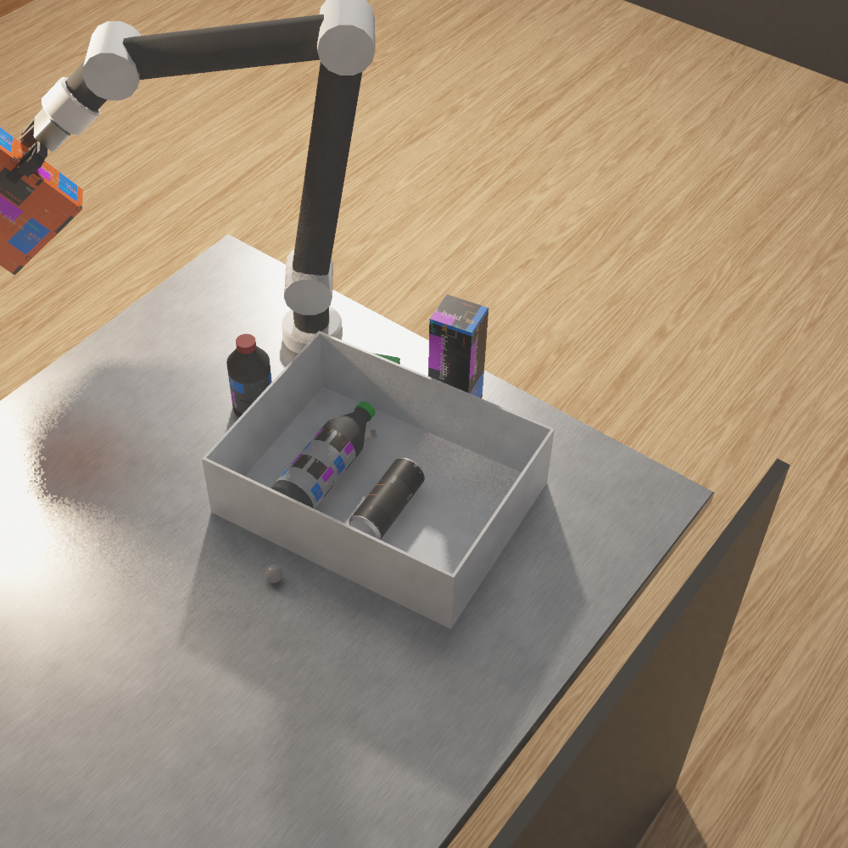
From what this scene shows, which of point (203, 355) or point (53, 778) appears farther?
point (203, 355)

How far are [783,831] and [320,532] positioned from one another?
1271mm

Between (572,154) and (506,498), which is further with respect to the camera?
(572,154)

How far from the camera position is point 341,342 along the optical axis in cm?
190.9

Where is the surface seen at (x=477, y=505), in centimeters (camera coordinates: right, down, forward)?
(7.9, 12.0, 184.8)

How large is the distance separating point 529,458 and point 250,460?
41.6 cm

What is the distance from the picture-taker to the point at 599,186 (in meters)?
3.800

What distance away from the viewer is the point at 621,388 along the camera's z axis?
3225 mm

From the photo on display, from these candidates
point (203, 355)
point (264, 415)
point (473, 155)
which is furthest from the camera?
point (473, 155)

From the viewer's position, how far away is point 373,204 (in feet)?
12.208

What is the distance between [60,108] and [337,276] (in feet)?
5.821

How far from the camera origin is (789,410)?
3.184m

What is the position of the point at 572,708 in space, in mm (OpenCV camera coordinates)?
(308, 589, 2600)

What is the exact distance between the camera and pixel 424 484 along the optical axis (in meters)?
1.874

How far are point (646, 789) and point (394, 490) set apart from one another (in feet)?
2.442

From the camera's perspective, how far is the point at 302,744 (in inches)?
62.48

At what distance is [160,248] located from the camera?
11.720 ft
